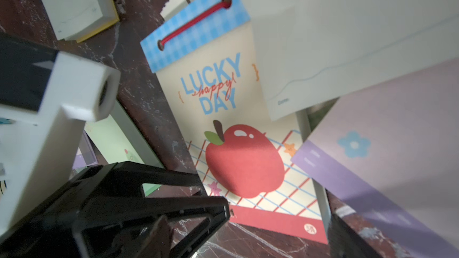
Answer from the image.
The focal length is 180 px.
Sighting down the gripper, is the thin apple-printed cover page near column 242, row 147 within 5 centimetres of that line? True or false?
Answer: True
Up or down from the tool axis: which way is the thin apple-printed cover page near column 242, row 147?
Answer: Up
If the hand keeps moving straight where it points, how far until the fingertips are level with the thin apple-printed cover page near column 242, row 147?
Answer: 3.4 centimetres
